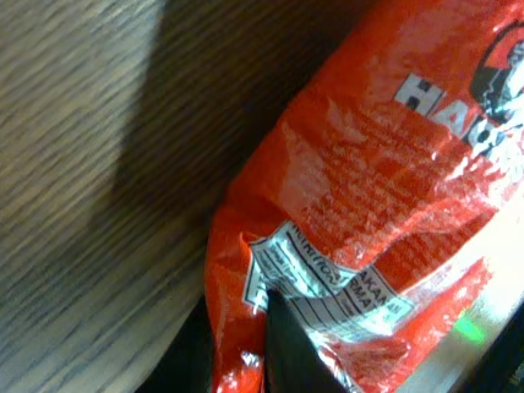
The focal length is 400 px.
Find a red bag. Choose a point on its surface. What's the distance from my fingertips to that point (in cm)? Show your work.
Where the fingertips would meet: at (240, 313), depth ≈ 9.5 cm
Red bag: at (399, 152), depth ≈ 7.3 cm
Forward = object depth - fingertip depth = 7.3 - 9.5 = -2.2 cm
Right of the fingertips ≈ 2.9 cm
Down from the fingertips ≈ -3.8 cm
Distance = √(forward² + right² + down²) = √((-2.2)² + 2.9² + (-3.8)²) = 5.3 cm
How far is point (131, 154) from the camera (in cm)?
8.4
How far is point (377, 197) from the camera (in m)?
0.073
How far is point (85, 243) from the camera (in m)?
0.085
